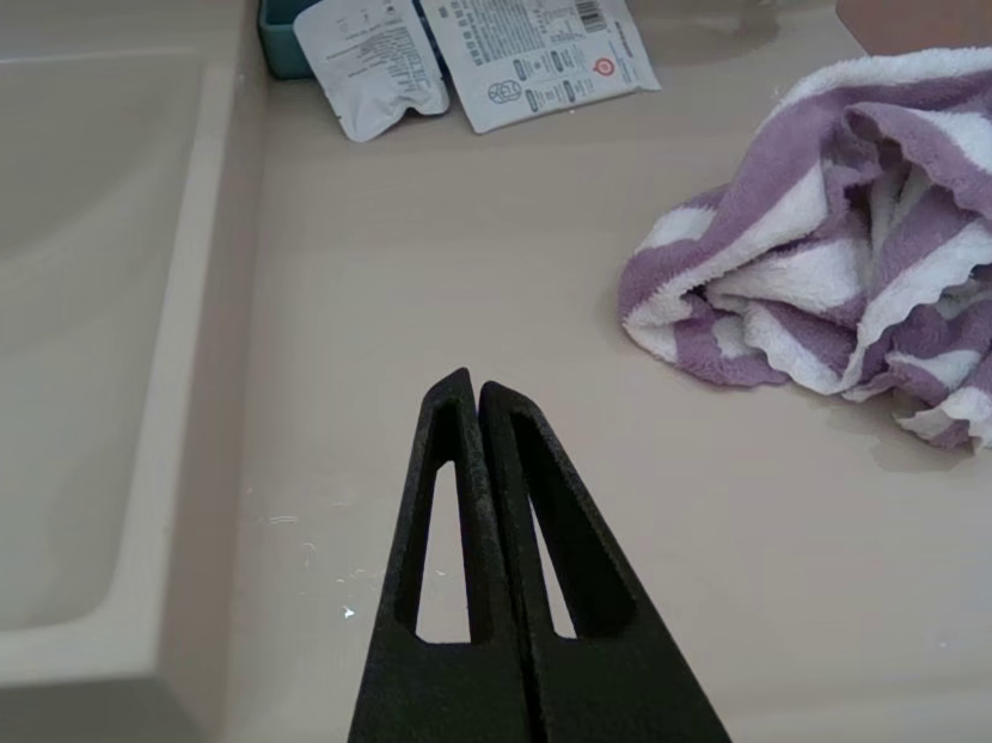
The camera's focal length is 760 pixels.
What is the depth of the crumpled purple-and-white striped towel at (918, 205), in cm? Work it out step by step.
Real size: about 13.4 cm
Endpoints: (866, 398), (961, 48)
Size in pixels = sqrt((961 - 866)^2 + (398 - 48)^2) = 363 px
Distance = focal length * real size / size in pixels = 760 * 13.4 / 363 = 28.1 cm
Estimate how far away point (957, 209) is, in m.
0.269
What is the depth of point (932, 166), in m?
0.266
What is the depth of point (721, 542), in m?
0.263
